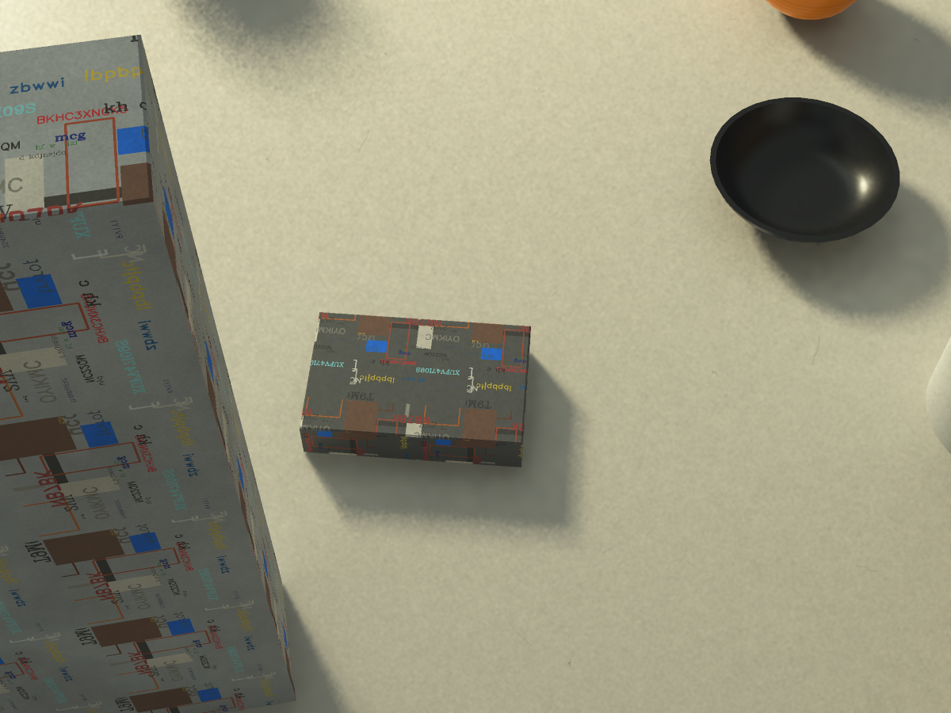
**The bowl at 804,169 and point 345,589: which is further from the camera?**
The bowl at 804,169.

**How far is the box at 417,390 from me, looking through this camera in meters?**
0.652 m.

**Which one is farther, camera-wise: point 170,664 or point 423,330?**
Point 423,330.

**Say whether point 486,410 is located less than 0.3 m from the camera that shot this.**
No.

